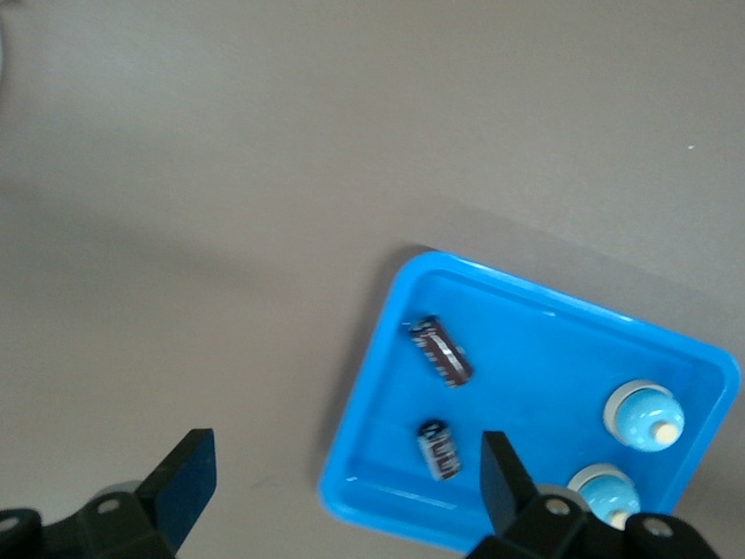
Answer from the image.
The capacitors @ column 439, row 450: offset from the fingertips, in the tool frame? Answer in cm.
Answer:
7 centimeters to the right, 11 centimeters down and 23 centimeters forward
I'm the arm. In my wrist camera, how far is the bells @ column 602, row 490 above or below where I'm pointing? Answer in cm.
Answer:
15 centimeters down
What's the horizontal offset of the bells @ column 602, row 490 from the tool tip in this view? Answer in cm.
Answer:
22 centimeters to the right
